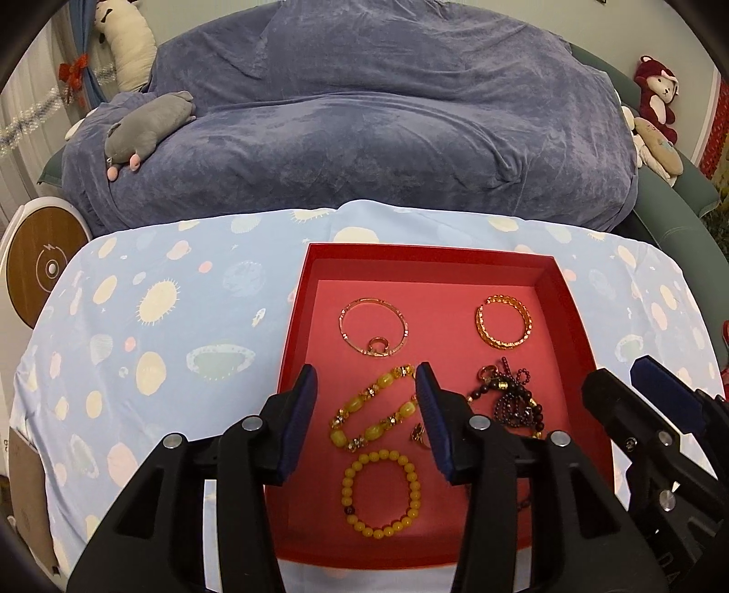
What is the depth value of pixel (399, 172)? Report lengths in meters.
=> 0.685 meters
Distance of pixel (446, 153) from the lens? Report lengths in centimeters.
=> 65.4 centimeters
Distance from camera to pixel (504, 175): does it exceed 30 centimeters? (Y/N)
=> Y
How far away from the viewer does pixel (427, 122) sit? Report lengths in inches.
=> 25.9 inches
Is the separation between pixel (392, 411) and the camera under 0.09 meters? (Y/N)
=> N
